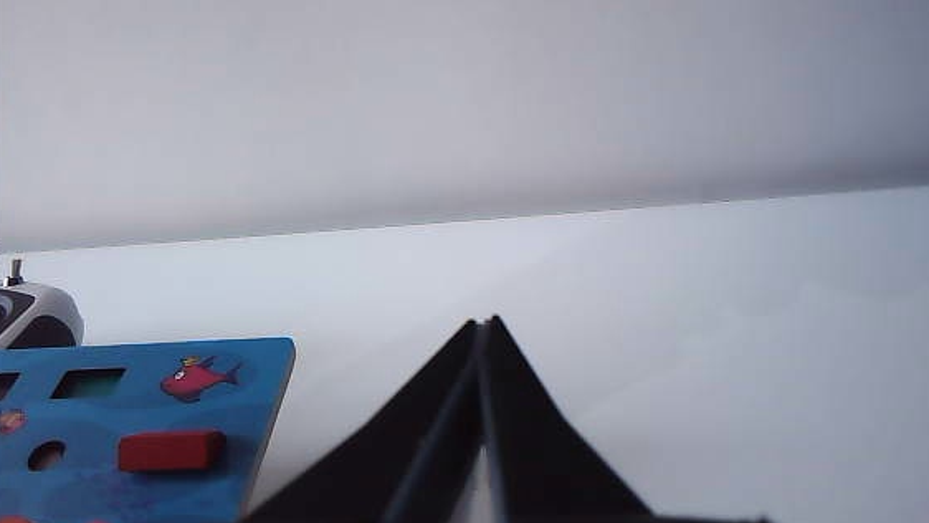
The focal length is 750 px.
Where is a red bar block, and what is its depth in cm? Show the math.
Location: (151, 451)
Endpoints: (118, 451), (220, 451)
Size in pixels = 220 - 118 = 102 px
Actual size ≈ 3.5 cm
Distance from the camera = focal length * actual size / size in pixels = 750 * 3.5 / 102 = 25.7 cm
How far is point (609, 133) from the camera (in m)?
0.587
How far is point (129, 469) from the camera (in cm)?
26.2
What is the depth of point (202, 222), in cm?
63.1
